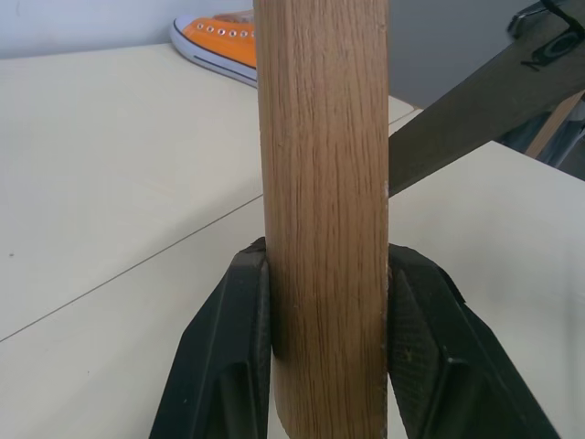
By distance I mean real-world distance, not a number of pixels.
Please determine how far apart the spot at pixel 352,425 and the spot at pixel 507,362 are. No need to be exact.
4 cm
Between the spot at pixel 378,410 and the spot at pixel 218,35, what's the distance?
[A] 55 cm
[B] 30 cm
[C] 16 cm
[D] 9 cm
[A] 55 cm
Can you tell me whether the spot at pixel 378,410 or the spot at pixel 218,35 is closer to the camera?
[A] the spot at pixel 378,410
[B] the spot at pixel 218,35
[A] the spot at pixel 378,410
